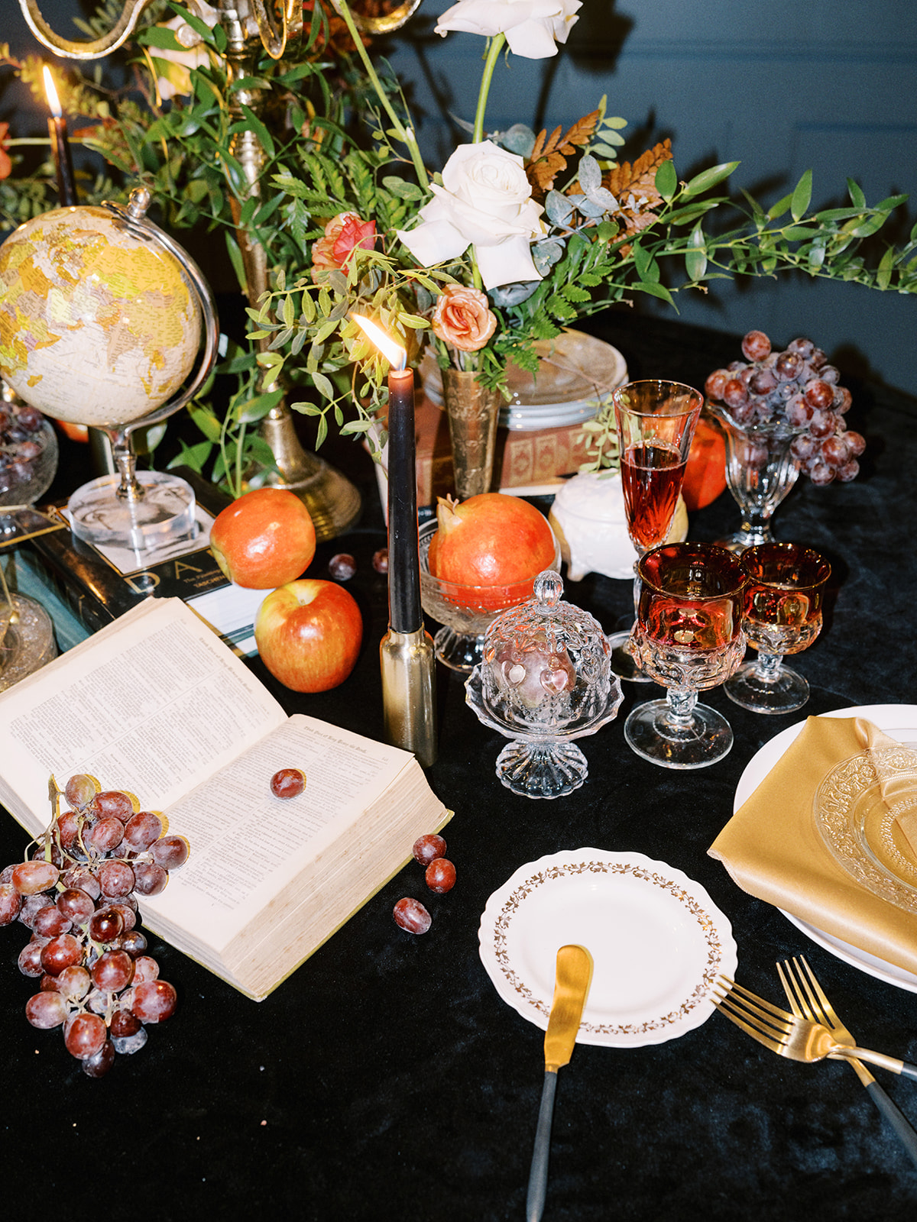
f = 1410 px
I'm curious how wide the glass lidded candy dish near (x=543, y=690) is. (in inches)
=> I'd say 4.2 inches.
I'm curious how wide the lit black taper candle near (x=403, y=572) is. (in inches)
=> I'd say 0.8 inches.
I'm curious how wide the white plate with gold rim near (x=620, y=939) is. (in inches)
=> I'd say 6.0 inches.
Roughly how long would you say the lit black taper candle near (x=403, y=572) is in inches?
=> It's 11.2 inches long.
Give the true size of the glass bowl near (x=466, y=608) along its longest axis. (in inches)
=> About 5.0 inches.
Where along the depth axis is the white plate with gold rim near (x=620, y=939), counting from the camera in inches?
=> 32.9 inches, roughly.
